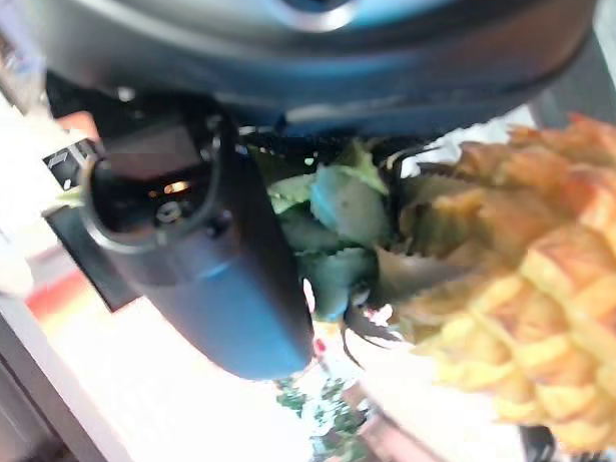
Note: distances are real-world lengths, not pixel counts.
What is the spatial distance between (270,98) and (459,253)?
2.64 inches

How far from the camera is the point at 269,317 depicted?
78 millimetres

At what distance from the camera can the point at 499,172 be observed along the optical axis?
91 mm

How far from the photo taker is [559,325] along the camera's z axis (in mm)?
79

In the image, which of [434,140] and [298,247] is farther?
[298,247]

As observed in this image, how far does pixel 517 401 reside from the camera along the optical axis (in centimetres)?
8.6

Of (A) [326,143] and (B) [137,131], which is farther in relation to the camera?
(A) [326,143]

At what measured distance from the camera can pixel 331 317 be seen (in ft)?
0.338

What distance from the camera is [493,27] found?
0.045 meters

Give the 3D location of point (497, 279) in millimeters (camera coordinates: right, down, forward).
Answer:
(51, 13, 82)

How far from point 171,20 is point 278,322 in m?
0.067

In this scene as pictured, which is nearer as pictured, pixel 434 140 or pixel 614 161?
pixel 434 140

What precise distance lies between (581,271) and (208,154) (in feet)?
0.295

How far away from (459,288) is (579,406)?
0.046m

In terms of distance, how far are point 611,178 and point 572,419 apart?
0.233 feet

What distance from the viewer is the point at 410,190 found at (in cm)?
9.8

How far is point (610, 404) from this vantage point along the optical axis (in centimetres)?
8.4

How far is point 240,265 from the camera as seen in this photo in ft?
0.204

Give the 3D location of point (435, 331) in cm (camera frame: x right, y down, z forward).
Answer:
(3.9, 3.1, 9.2)

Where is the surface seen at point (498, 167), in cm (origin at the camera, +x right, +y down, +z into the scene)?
(5.6, -1.9, 9.2)

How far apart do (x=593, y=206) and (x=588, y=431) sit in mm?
67

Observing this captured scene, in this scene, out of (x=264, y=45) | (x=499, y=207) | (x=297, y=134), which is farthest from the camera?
(x=499, y=207)

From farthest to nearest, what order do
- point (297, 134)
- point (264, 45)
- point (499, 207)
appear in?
1. point (499, 207)
2. point (297, 134)
3. point (264, 45)
